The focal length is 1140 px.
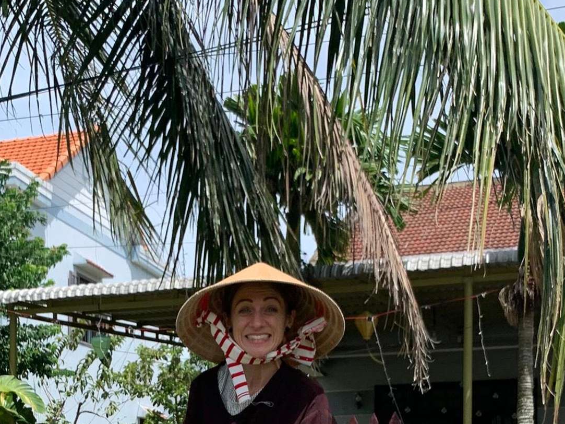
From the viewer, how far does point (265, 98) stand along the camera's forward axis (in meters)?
5.38

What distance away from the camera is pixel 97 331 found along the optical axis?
13.3 metres

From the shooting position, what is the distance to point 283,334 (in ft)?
12.4

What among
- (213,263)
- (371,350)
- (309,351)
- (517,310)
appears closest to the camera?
(309,351)

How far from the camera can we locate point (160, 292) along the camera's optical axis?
36.4 ft

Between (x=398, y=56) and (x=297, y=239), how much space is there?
8.16 meters

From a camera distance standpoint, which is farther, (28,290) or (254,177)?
(28,290)

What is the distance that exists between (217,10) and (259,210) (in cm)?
134

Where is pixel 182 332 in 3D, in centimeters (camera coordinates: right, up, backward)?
(-36, -44, -412)

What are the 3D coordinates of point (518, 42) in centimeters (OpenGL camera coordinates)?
(86, 62, -421)

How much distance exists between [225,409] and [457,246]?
13.3 meters

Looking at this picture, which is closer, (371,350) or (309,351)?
(309,351)

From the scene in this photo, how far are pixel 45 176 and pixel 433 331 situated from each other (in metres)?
7.86

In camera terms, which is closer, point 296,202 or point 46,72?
point 46,72

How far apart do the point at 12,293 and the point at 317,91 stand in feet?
22.1

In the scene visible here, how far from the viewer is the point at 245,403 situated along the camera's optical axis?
11.9 ft

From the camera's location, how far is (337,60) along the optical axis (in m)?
4.38

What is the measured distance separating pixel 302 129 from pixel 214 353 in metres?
2.65

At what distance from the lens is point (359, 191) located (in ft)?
25.2

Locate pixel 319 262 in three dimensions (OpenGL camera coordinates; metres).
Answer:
(0.40, -0.55, -12.46)

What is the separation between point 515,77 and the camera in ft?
13.6

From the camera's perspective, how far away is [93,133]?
6.47 meters

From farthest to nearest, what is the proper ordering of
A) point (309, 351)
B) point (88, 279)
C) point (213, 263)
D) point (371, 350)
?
point (88, 279) → point (371, 350) → point (213, 263) → point (309, 351)
